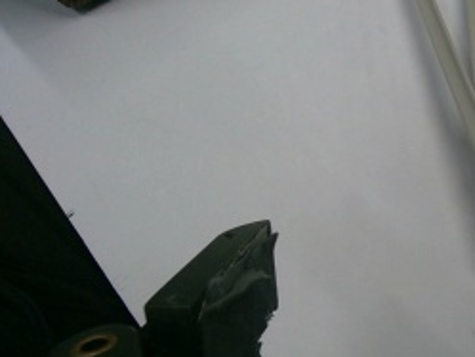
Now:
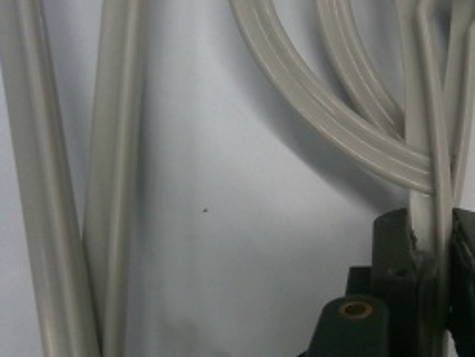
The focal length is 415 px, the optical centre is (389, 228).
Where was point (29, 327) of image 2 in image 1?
[428, 134]
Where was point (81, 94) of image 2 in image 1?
[446, 48]
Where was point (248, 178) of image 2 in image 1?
out of view
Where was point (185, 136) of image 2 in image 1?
out of view
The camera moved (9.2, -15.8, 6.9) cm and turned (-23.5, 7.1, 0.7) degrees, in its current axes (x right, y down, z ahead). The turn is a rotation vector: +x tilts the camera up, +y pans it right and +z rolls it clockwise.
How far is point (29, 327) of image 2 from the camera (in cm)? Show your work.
Match in image 1: (428, 134)
Lens distortion: small
With the camera's turn undone = (428, 134) rotated by (23.5, -7.1, -0.7) degrees = (376, -76)
Shift in y = -76 − 327 = -403 px
Pixels from centre = -76 − 228 = -304 px
Depth = (focal length × move down − pixels from centre × move ahead) ÷ shift = (415 × (-15.8) − (-304) × 6.9) ÷ (-403) = (-6557 − (-2097.6)) ÷ (-403) = -4459.4 ÷ (-403) = 11.1 cm
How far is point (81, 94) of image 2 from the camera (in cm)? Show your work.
Match in image 1: (446, 48)
Lens distortion: small
With the camera's turn undone = (446, 48) rotated by (23.5, -7.1, -0.7) degrees = (400, -213)
Shift in x = 400 − 81 = 319 px
Pixels from centre = 400 − 389 = 11 px
Depth = (focal length × move right − pixels from centre × move ahead) ÷ shift = (415 × 9.2 − 11 × 6.9) ÷ 319 = (3818 − 75.9) ÷ 319 = 3742.1 ÷ 319 = 11.7 cm
